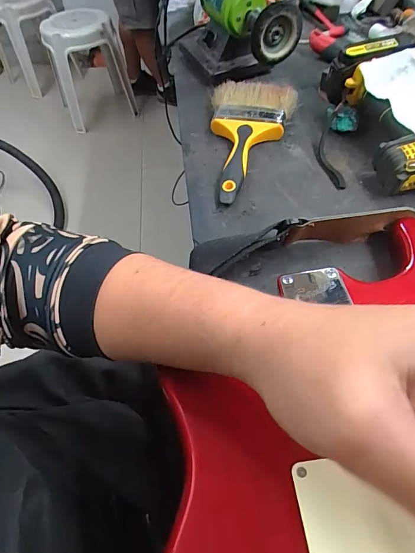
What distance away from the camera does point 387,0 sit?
70.7 cm

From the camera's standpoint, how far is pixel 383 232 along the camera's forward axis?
0.374 m

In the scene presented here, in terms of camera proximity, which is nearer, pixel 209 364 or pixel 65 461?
pixel 209 364

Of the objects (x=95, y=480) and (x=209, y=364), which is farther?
(x=95, y=480)

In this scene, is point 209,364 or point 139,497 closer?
point 209,364

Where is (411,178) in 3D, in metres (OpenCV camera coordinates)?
(0.223, -0.108, 0.403)

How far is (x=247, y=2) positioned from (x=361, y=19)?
340mm

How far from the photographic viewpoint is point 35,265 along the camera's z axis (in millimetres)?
273

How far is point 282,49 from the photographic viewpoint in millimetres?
530

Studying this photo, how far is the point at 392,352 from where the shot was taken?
5.28 inches

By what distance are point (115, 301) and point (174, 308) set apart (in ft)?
0.160

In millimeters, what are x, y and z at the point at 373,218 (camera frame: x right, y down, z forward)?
(161, -57, 360)

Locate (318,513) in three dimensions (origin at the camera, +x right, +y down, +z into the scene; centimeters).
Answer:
(6.0, 12.8, 20.9)

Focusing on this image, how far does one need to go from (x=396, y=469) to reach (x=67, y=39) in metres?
2.132

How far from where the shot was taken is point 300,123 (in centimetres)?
52.7

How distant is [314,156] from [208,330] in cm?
37.4

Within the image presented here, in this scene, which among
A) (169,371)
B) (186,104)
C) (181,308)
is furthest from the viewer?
(186,104)

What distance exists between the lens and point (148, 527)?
33.9 centimetres

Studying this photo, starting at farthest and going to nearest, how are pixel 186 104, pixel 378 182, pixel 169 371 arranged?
pixel 186 104 → pixel 378 182 → pixel 169 371

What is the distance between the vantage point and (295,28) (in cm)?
51.1

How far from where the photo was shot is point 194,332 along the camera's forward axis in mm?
205

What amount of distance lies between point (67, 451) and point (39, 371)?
143mm

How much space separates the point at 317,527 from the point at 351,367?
4.86 inches
